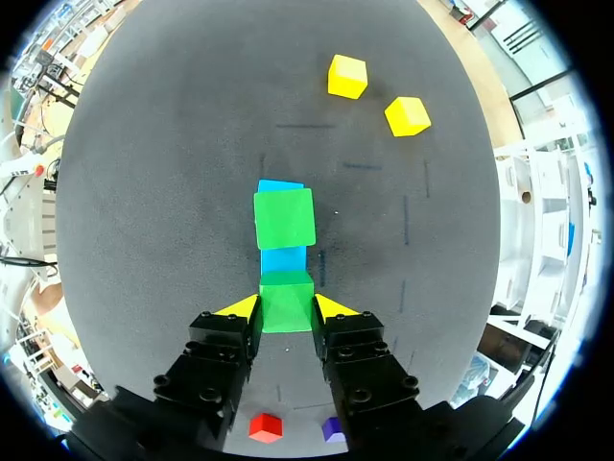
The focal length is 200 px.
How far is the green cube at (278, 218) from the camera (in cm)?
10.3
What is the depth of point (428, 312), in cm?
17.2
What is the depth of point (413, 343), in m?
0.172
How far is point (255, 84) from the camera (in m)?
0.157
